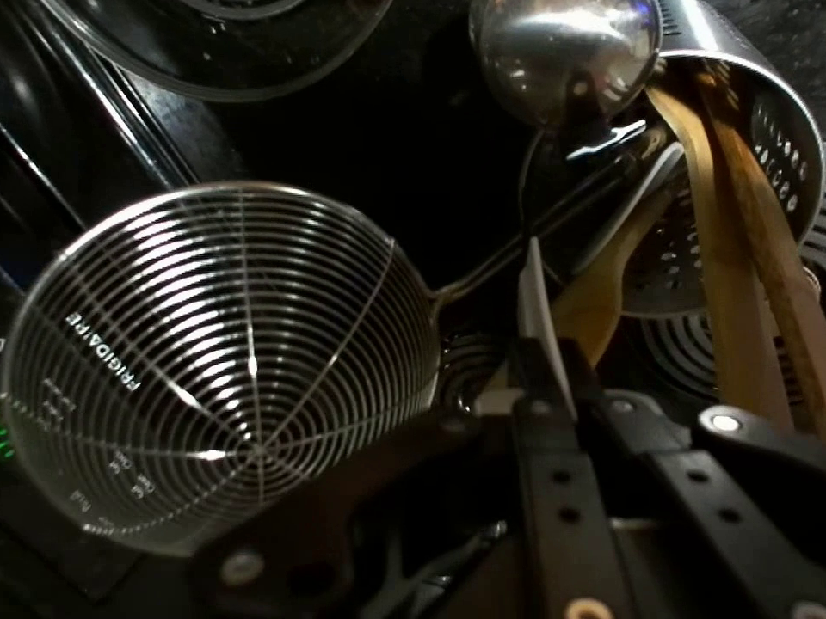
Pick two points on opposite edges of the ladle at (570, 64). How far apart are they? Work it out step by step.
Real size ≈ 5.6 cm
Endpoints: (481, 64), (655, 64)
Size in the image = 655 − 481 = 174 px
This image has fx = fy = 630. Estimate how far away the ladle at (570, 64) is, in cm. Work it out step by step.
Depth = focal length × real size ÷ size in the image = 630 × 5.6 ÷ 174 = 20.3 cm
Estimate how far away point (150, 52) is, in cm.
45.8
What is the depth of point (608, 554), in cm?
7.9
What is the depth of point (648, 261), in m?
0.31
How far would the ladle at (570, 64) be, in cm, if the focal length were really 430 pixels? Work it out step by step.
Depth = focal length × real size ÷ size in the image = 430 × 5.6 ÷ 174 = 13.8 cm
